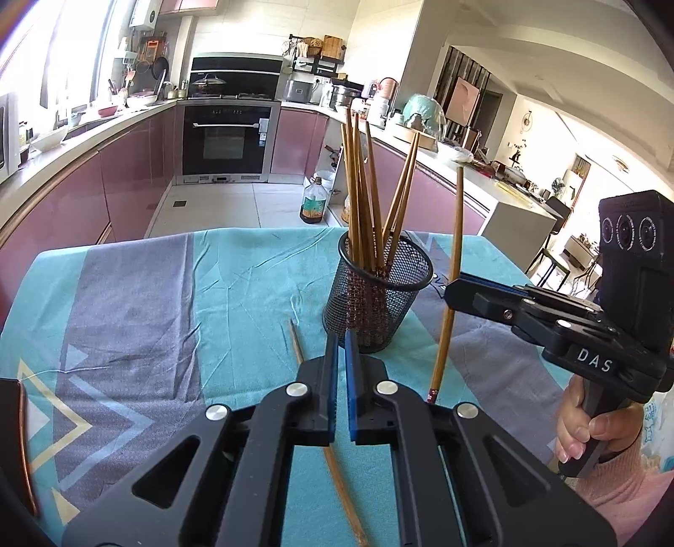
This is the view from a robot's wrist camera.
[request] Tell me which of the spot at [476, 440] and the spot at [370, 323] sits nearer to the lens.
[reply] spot at [476, 440]
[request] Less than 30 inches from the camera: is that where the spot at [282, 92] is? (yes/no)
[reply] no
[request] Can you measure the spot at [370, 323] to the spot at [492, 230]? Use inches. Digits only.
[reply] 26.8
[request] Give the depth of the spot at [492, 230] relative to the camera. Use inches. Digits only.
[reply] 27.7
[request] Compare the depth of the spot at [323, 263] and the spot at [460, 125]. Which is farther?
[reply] spot at [460, 125]
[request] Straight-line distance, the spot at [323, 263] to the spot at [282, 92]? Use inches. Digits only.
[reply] 94.4
